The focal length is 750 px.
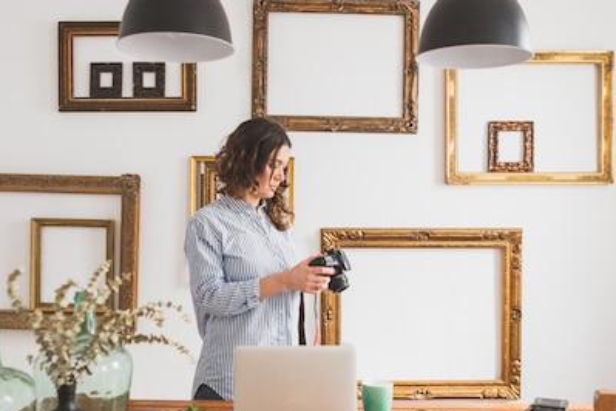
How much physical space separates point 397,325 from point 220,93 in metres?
1.26

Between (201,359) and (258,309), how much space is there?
0.27 m

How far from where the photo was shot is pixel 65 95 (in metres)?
3.19

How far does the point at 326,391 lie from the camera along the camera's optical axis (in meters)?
1.80

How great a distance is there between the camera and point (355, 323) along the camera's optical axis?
3.26 metres

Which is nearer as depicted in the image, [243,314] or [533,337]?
[243,314]

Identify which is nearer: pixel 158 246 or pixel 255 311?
pixel 255 311

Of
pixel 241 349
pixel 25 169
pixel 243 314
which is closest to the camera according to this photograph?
pixel 241 349

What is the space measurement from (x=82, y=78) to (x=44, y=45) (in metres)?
0.22

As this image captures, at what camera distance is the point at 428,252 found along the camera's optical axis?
10.8ft

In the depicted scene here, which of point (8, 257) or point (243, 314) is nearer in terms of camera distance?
point (243, 314)

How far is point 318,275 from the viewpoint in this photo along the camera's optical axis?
2.32m

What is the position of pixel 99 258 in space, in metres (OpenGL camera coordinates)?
(-0.89, -0.23, -3.22)

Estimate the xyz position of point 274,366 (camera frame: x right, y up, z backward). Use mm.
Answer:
(-81, -385, -1784)

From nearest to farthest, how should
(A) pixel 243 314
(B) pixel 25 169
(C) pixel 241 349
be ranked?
(C) pixel 241 349, (A) pixel 243 314, (B) pixel 25 169

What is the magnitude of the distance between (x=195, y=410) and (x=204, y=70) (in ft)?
5.91

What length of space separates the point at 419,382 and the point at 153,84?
172cm

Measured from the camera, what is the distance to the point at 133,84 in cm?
323

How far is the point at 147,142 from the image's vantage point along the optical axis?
10.6 feet

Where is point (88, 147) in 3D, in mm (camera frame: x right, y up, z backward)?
(-936, 247, -3217)

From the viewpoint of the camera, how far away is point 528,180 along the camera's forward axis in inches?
129

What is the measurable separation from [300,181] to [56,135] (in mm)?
1059

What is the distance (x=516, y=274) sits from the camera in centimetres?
326
